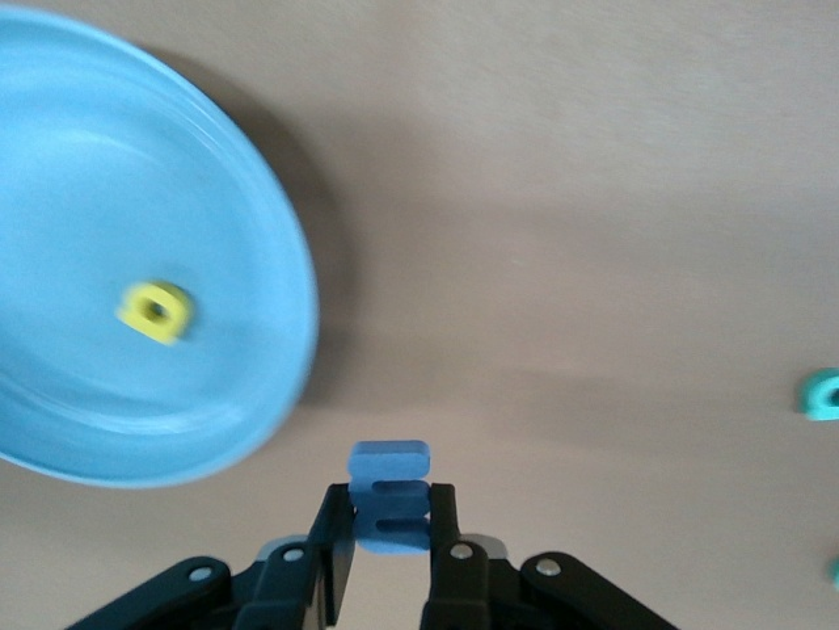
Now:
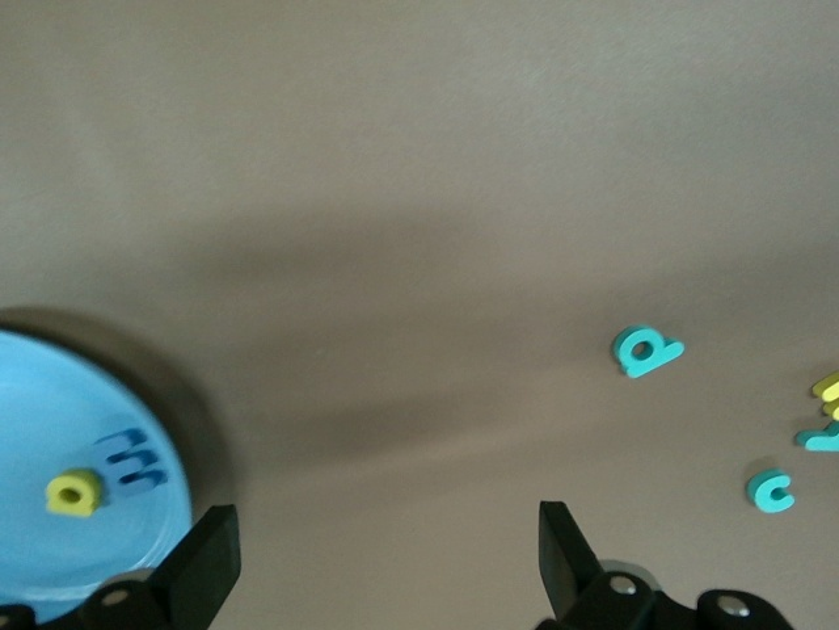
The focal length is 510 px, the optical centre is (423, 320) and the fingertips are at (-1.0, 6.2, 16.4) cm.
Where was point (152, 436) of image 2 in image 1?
[283, 289]
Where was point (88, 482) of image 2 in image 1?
[182, 306]
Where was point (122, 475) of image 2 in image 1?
[220, 314]
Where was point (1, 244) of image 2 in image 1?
out of view
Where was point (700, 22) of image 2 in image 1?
out of view
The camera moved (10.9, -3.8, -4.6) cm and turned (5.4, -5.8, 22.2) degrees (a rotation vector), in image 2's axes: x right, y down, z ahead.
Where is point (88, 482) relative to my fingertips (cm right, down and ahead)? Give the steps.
In image 1: (182, 306)
Lens distortion: small
Without the rotation = (182, 306) rotated by (-5.4, 5.8, -22.2) degrees = (260, 432)
Shift in x = 260 - 88 = 172 px
Pixels from centre = 260 - 423 = -163 px
Depth = (focal length × move right - pixels from centre × move ahead) / shift = (510 × 10.9 - (-163) × (-4.6)) / 172 = (5559 - 749.8) / 172 = 4809.2 / 172 = 28.0 cm
Right of the camera ≈ -18.6 cm
Down from the camera ≈ 9.0 cm
From the fingertips = (right, down, depth) - fingertips = (-18.6, 9.0, 28.0) - (-1.0, 6.2, 16.4) = (-17.6, 2.8, 11.6) cm
Between the fingers? no
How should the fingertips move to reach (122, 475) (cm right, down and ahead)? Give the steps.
In image 1: (220, 314)
Lens distortion: small
Without the rotation = (220, 314) rotated by (-5.4, 5.8, -22.2) degrees = (296, 426)
Shift in x = 296 - 122 = 174 px
Pixels from centre = 296 - 423 = -127 px
Depth = (focal length × move right - pixels from centre × move ahead) / shift = (510 × 10.9 - (-127) × (-4.6)) / 174 = (5559 - 584.2) / 174 = 4974.8 / 174 = 28.6 cm
Right of the camera ≈ -17.1 cm
Down from the camera ≈ 8.8 cm
From the fingertips = (right, down, depth) - fingertips = (-17.1, 8.8, 28.6) - (-1.0, 6.2, 16.4) = (-16.1, 2.6, 12.2) cm
Between the fingers? no
